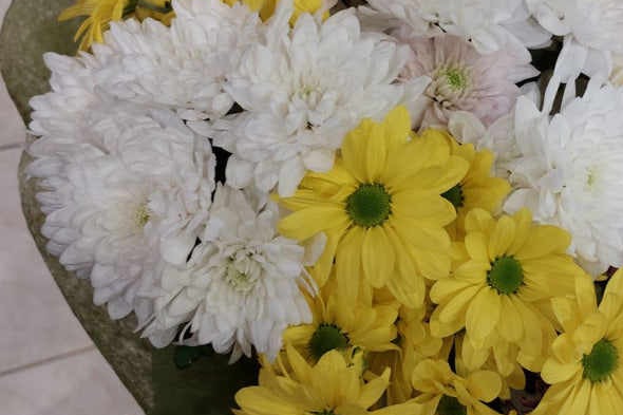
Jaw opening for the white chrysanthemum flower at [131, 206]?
7.9 centimeters

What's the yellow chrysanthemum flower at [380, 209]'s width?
7.6 centimeters

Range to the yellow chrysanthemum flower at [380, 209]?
39.8 centimeters

